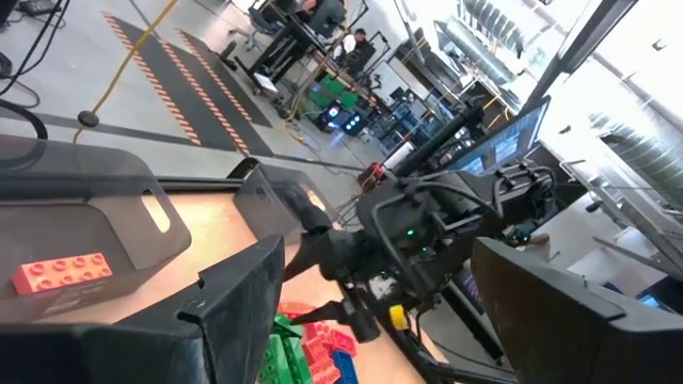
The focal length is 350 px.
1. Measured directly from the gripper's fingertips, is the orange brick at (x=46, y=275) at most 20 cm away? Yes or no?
No
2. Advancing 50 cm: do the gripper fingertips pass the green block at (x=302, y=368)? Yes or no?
Yes
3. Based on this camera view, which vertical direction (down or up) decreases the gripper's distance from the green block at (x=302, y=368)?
Down
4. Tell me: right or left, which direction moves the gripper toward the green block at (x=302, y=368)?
Left
